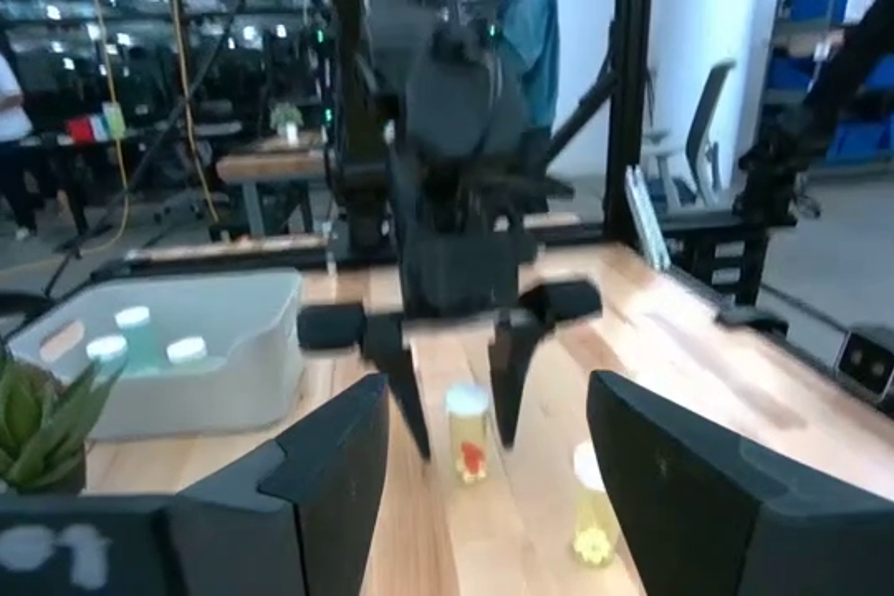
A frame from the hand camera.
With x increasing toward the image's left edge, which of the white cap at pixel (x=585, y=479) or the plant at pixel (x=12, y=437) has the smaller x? the white cap
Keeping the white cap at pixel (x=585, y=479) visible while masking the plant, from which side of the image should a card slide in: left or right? left
